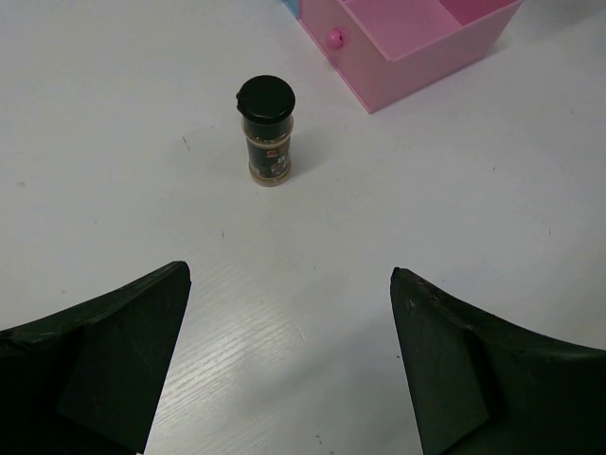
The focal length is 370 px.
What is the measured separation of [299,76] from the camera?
1.290 feet

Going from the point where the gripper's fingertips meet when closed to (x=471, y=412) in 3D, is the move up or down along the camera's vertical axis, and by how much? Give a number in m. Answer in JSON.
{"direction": "down", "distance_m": 0.022}

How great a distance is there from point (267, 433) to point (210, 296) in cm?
11.6

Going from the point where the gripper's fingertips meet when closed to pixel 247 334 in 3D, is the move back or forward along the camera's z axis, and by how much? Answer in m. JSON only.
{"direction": "forward", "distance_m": 0.154}

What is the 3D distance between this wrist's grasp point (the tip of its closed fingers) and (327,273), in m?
0.18

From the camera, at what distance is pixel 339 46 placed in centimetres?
36.9

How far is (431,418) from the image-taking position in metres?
0.10

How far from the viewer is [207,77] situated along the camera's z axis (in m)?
0.39

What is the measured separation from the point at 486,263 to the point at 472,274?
18 mm

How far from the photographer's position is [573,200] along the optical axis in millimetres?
363

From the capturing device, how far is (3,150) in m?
0.34

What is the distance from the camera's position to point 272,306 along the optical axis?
31.3cm

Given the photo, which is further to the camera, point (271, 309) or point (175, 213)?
point (175, 213)

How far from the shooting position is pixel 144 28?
403 millimetres

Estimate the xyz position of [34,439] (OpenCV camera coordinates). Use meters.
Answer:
(-0.050, 0.039, 0.069)

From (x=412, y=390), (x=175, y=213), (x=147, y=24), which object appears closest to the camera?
(x=412, y=390)

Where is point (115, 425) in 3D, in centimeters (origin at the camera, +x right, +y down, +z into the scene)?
(-4.7, 4.8, 9.2)

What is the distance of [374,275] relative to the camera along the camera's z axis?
327mm

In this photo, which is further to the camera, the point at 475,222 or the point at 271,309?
the point at 475,222

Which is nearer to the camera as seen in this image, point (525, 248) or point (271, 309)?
point (271, 309)

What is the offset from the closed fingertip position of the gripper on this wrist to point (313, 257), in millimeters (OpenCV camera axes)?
(16, 6, 179)

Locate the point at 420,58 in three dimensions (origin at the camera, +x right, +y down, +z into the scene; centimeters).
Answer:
(10.9, -16.0, 34.2)

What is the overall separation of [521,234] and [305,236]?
0.669 ft

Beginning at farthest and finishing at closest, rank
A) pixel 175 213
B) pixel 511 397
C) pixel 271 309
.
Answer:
pixel 175 213 → pixel 271 309 → pixel 511 397

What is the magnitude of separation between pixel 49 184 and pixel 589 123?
0.55 metres

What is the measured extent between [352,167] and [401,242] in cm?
8.6
